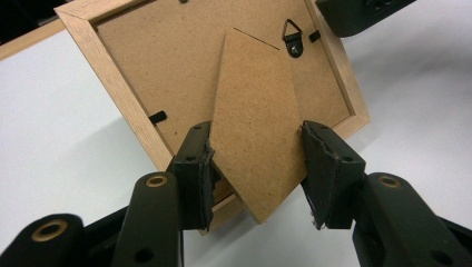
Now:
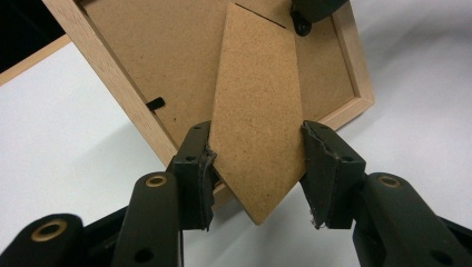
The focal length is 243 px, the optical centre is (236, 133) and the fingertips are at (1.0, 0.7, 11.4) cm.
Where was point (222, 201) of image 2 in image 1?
[219, 221]
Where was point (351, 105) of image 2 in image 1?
[347, 122]
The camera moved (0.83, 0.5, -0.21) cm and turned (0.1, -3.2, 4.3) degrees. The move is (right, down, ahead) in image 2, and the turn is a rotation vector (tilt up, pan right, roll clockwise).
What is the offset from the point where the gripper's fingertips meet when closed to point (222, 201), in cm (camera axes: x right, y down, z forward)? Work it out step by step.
Same point in image 1: (219, 221)
Lens distortion: too large to triangulate
Depth ≈ 13.3 cm
Right of the camera = (x − centre x) × depth ÷ focal length = (222 − 236) × 13.3 ÷ 243 = -0.8 cm
Down from the camera = (y − centre y) × depth ÷ focal length = (201 − 133) × 13.3 ÷ 243 = 3.7 cm
Offset = (right, down, depth) − fingertips = (-0.8, 3.7, 13.3) − (1.0, 0.7, 11.4) = (-1.8, 3.0, 1.9) cm
Between the fingers? no
